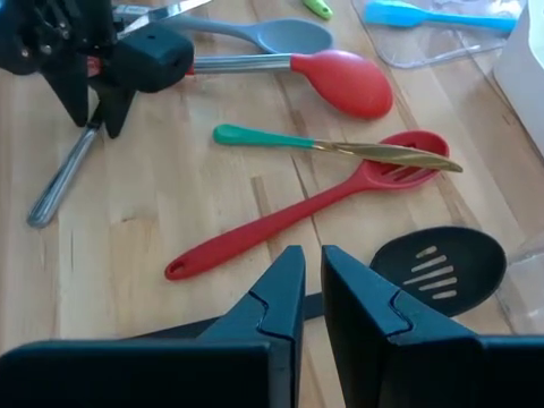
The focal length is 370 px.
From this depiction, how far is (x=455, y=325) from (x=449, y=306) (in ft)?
0.812

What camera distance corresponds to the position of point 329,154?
353 mm

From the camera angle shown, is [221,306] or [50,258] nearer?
[221,306]

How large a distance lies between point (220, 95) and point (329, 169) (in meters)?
0.140

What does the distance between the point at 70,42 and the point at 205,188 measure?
0.518ft

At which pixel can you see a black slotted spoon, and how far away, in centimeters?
(438, 266), 29.6 centimeters

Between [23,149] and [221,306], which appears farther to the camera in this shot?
[23,149]

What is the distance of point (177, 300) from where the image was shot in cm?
30.3

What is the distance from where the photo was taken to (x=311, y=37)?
1.283 feet

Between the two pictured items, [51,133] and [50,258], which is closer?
[50,258]

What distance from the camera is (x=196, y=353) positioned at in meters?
0.035

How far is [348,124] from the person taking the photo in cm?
36.6

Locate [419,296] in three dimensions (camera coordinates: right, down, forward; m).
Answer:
(0.119, 0.074, 0.293)

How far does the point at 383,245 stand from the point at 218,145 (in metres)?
0.181

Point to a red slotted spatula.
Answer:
(296,215)

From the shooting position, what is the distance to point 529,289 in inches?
11.59

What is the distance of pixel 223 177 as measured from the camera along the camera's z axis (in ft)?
1.140

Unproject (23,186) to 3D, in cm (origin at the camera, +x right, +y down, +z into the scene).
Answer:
(-23.4, -1.7, 35.1)

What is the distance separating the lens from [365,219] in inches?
12.79
